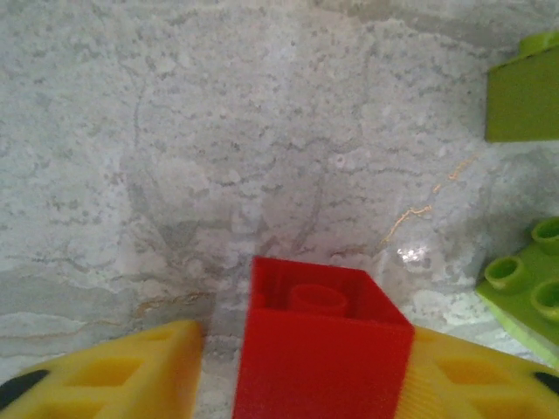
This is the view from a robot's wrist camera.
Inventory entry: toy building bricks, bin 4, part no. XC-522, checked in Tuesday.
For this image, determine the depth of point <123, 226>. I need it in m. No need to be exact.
Roughly 0.09 metres
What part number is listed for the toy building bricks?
The part number is XC-522.
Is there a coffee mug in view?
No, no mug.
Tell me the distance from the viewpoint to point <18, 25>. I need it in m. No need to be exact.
Roughly 0.08 metres
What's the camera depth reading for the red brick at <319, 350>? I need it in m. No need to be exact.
Roughly 0.06 metres
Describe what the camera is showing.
A red toy brick sits between two yellow gripper fingers above a grey marbled surface, with two green toy bricks at the right edge.
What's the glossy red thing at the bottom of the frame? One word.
Brick
